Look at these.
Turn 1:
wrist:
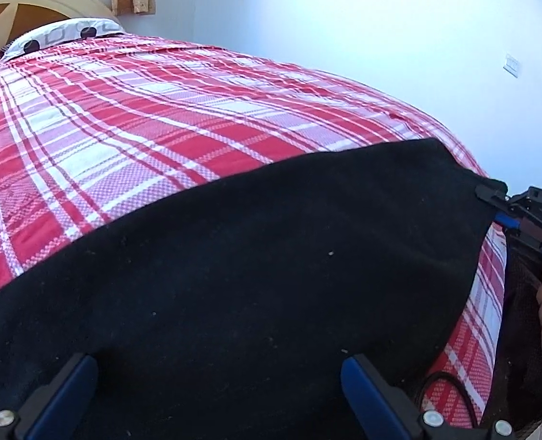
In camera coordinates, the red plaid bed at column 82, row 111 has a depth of 280 millimeters.
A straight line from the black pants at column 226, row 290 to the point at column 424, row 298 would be 107 millimeters long.
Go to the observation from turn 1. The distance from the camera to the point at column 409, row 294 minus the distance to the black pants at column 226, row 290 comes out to 26 millimeters.
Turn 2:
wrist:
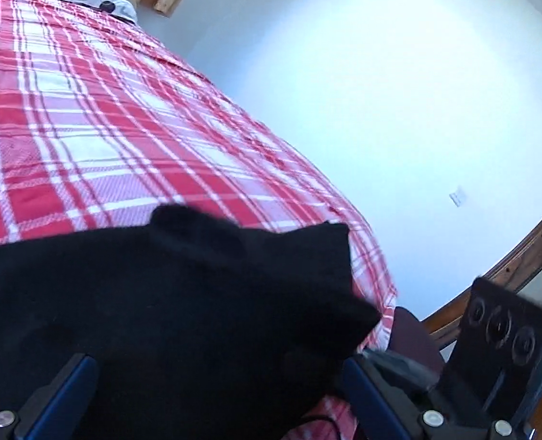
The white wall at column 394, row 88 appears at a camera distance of 1513 millimeters.
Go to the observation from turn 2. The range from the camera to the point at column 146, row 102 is 380 millimeters.
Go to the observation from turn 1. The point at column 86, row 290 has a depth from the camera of 97 millimeters.
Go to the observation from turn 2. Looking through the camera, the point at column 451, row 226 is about 1441 millimeters away.
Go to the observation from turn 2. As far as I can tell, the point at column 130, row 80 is 417 millimeters from the camera.
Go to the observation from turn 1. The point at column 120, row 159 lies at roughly 191 millimeters from the camera.
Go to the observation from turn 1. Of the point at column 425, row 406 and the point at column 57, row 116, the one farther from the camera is the point at column 57, row 116.
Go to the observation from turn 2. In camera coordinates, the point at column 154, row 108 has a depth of 380 millimeters.
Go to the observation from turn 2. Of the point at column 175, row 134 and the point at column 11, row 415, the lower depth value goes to the point at column 11, row 415.
